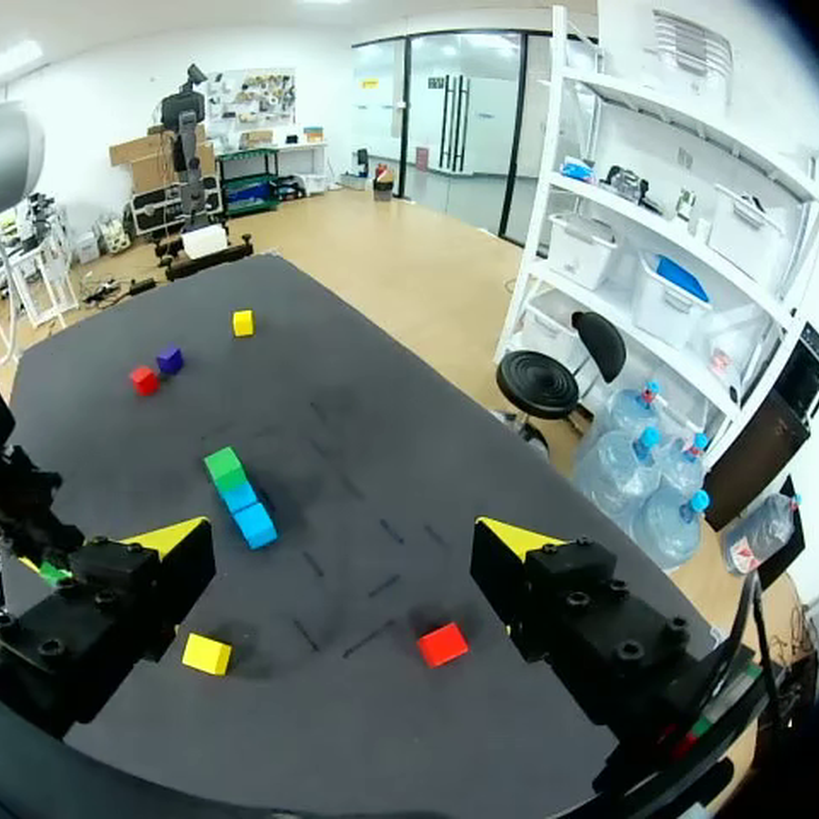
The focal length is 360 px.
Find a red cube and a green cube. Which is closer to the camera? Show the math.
Red cube: at (444, 644), depth ≈ 23.8 cm
Green cube: at (226, 468), depth ≈ 33.0 cm
Depths: 23.8 < 33.0
Answer: red cube
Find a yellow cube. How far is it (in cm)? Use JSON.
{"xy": [205, 656], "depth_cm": 22.1}
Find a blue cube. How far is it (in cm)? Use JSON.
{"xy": [255, 521], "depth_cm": 32.0}
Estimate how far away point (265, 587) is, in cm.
30.0
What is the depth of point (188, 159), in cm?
201.8
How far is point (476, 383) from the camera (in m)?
1.616
